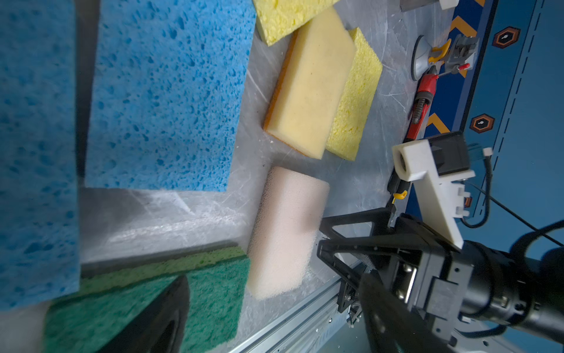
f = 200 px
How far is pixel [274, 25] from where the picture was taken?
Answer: 0.137 metres from the camera.
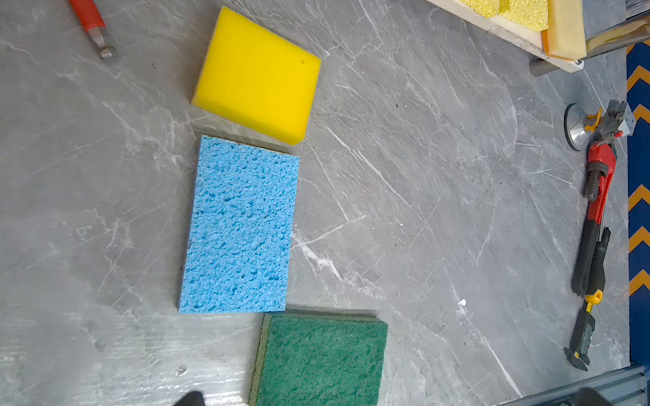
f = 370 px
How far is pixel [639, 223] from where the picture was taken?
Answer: 0.676 metres from the camera.
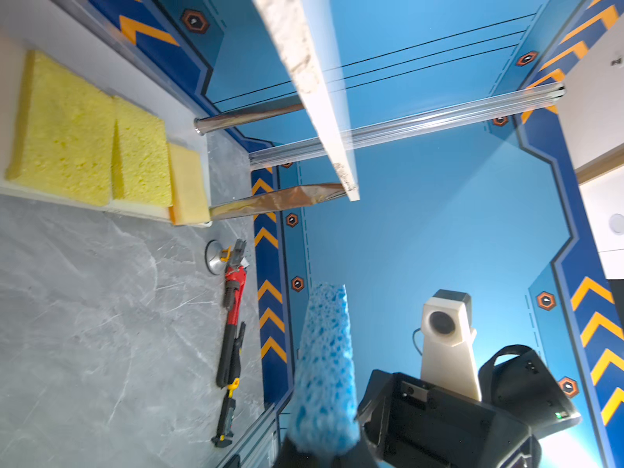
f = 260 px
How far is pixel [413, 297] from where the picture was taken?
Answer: 0.751 metres from the camera.
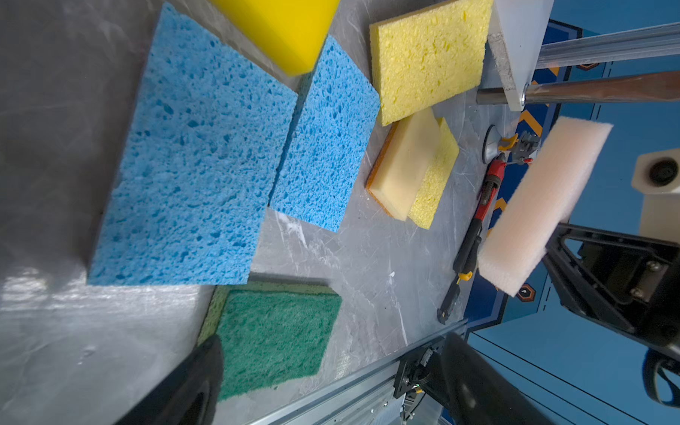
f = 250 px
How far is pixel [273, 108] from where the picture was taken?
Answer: 0.150 metres from the camera.
